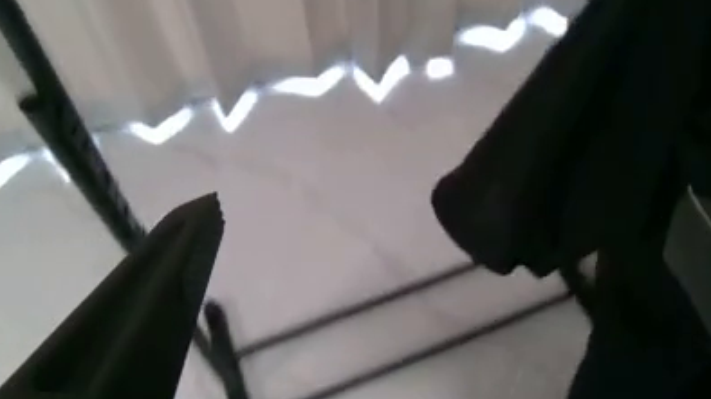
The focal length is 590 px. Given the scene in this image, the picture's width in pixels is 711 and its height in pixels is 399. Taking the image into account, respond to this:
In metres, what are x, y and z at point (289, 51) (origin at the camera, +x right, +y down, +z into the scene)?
(-0.170, -0.385, 1.574)

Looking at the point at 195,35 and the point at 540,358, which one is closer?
the point at 540,358

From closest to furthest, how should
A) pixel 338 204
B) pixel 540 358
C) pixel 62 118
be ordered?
pixel 62 118 < pixel 540 358 < pixel 338 204

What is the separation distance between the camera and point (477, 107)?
1539 millimetres

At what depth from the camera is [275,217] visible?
1357 millimetres

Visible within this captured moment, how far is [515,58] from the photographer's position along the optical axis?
164.0cm

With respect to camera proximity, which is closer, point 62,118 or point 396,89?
point 62,118

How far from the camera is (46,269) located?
1294 mm

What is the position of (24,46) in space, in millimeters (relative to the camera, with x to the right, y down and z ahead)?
(-268, -124, 502)

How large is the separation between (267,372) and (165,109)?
759mm

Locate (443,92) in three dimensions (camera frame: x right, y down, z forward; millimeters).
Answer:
(234, -282, 1574)

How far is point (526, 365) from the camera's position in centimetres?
111.5

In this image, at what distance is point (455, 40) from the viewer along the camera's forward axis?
1691 millimetres

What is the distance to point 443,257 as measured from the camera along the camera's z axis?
1.27m

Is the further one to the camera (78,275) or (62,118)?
(78,275)

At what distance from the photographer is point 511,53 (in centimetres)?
165.5

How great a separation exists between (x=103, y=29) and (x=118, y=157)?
1.013 feet

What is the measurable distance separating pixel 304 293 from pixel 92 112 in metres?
0.71

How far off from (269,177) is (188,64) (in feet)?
1.11

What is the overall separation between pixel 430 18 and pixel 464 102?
239 millimetres

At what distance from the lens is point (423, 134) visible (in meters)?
1.49

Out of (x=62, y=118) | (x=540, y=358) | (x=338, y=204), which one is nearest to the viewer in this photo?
(x=62, y=118)

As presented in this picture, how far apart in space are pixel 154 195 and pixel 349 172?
0.46 m
